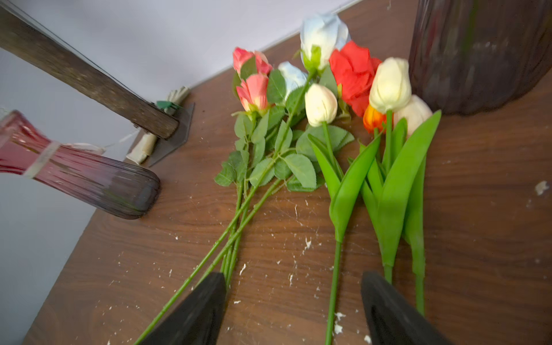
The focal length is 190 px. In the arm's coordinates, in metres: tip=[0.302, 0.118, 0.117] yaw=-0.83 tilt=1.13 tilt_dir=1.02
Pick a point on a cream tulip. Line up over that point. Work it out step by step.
Cream tulip: at (320, 101)
Going straight down, the gripper lands at: (350, 298)
Error right in the image ≈ 0.015 m (measured in the arm's xy plane; from this camera angle, the point appears left of the landing spot)
Error up in the image ≈ 0.176 m
Image right, in the arm's axes = (cos(yaw), sin(yaw)) = (cos(-0.83), sin(-0.83)) = (0.675, -0.738)
Image up, in the arm's axes = (-sin(yaw), cos(yaw)) = (0.738, 0.675)
Move = error right × image right + error up × image up = 0.015 × (0.675, -0.738) + 0.176 × (0.738, 0.675) = (0.140, 0.108) m
Target = tip + move = (0.302, 0.118) + (0.140, 0.108) = (0.442, 0.226) m
Distance to move = √(0.140² + 0.108²) = 0.177 m
Lined up to begin with (within 0.02 m)? 0.177 ≥ 0.02, so no
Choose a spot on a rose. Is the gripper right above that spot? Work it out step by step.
Rose: at (325, 32)
Going straight down, the gripper lands at: (350, 298)
Error right in the image ≈ 0.037 m (measured in the arm's xy plane; from this camera angle, the point appears left of the landing spot)
Error up in the image ≈ 0.268 m
Image right, in the arm's axes = (cos(yaw), sin(yaw)) = (cos(-0.83), sin(-0.83)) = (0.675, -0.738)
Image up, in the arm's axes = (-sin(yaw), cos(yaw)) = (0.738, 0.675)
Move = error right × image right + error up × image up = 0.037 × (0.675, -0.738) + 0.268 × (0.738, 0.675) = (0.223, 0.154) m
Target = tip + move = (0.302, 0.118) + (0.223, 0.154) = (0.525, 0.272) m
Distance to move = √(0.223² + 0.154²) = 0.271 m
Lined up (within 0.02 m)? 0.271 ≥ 0.02, so no
